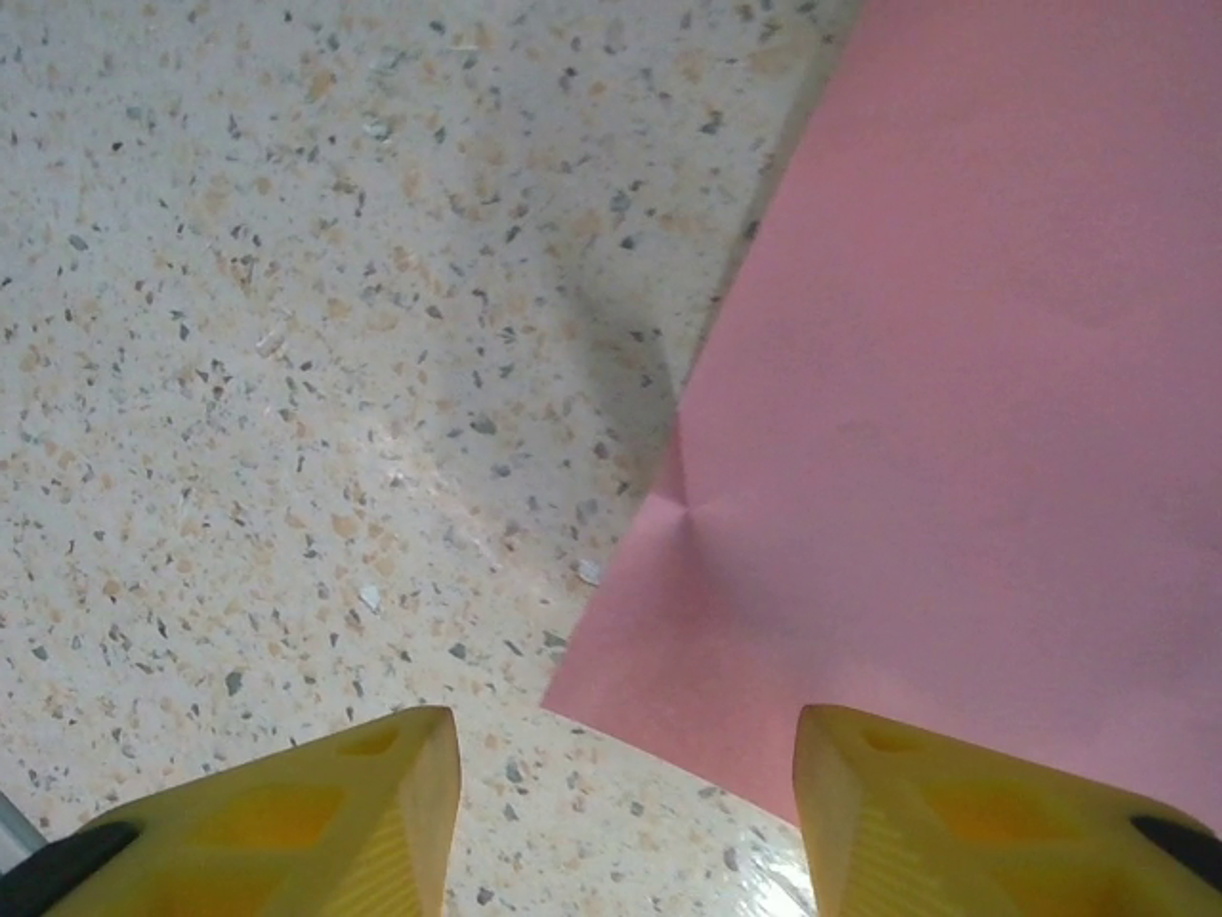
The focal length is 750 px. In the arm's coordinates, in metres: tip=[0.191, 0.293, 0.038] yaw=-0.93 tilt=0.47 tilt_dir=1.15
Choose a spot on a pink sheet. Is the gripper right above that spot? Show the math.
Pink sheet: pixel (930, 511)
Where the gripper would land: (666, 669)
Gap right in the picture ≈ 0.040 m
Gap up in the picture ≈ 0.027 m
Picture right, in the arm's axes = (cos(yaw), sin(yaw)) = (cos(-0.93), sin(-0.93)) = (0.598, -0.802)
Picture up, in the arm's axes = (-sin(yaw), cos(yaw)) = (0.802, 0.598)
Move = gap right × picture right + gap up × picture up = 0.040 × (0.598, -0.802) + 0.027 × (0.802, 0.598) = (0.046, -0.016) m
New position = tip + move = (0.191, 0.293) + (0.046, -0.016) = (0.237, 0.277) m
Length of the move = √(0.046² + (-0.016)²) = 0.049 m
Lined up (within 0.02 m)? 0.049 ≥ 0.02, so no
